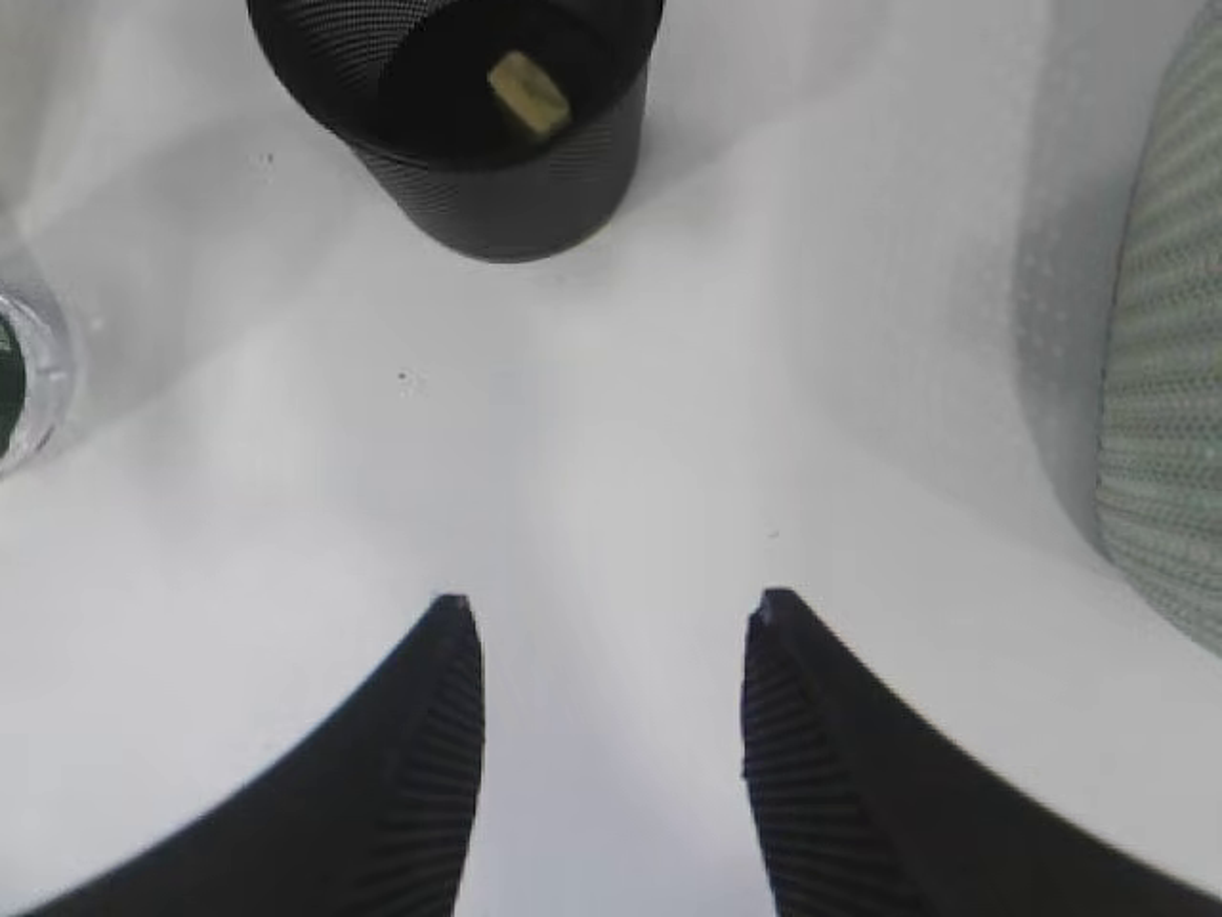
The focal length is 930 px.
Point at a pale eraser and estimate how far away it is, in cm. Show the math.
Position in the image: (527, 94)
Edges: (511, 111), (550, 77)
Span in the image = √((550 - 511)² + (111 - 77)²) = 52 px
Actual span ≈ 1.4 cm
Distance = focal length × actual span / span in the image = 930 × 1.4 / 52 = 25.0 cm
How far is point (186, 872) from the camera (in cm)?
6.3
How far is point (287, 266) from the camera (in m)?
0.283
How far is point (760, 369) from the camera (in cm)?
28.4
